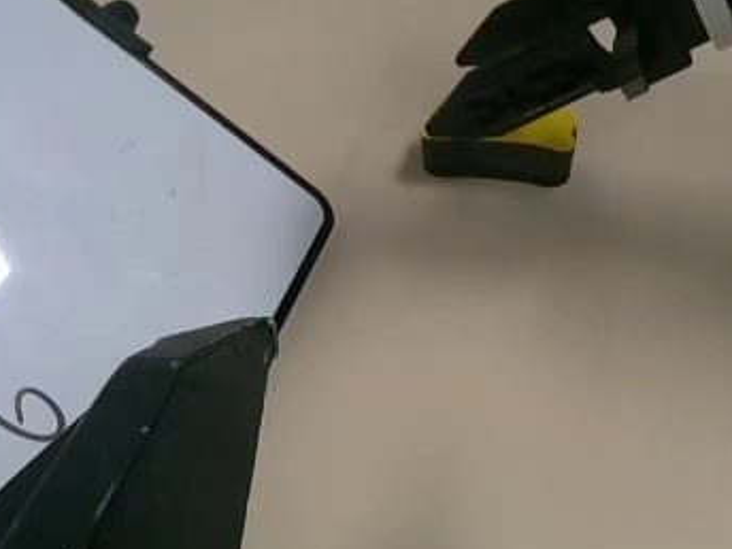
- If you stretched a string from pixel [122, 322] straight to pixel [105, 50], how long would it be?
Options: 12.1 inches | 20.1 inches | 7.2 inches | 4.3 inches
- 4.3 inches
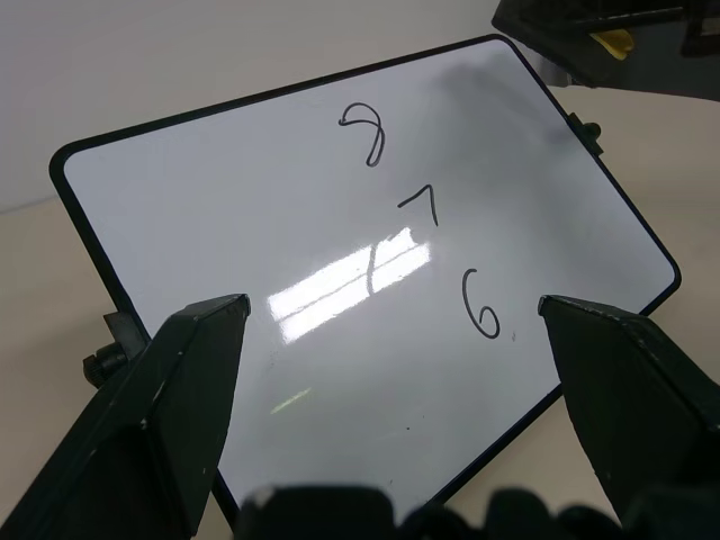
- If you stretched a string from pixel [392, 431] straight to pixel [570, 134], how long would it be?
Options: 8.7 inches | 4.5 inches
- 8.7 inches
